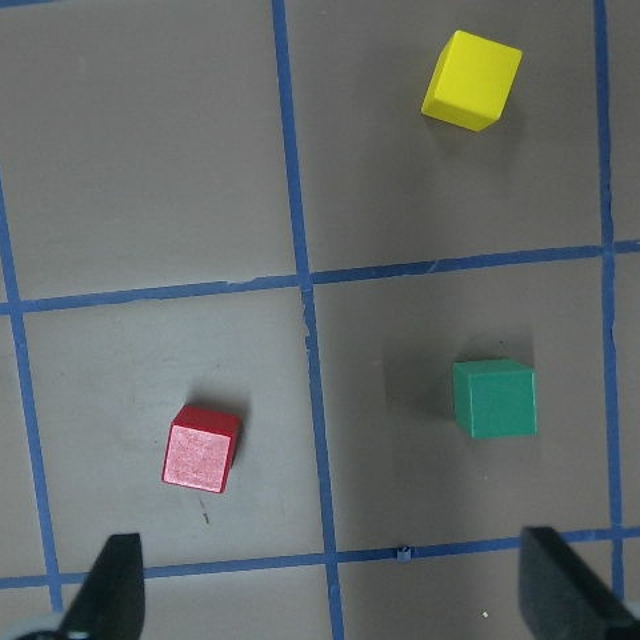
If the red block at (202, 439) is struck on the side facing toward the green cube at (495, 390), which way does it get knocked from the camera's view, left or right? left
Would pulling the red block at (202, 439) toward the green cube at (495, 390) mean dragging it to the left in the image? no
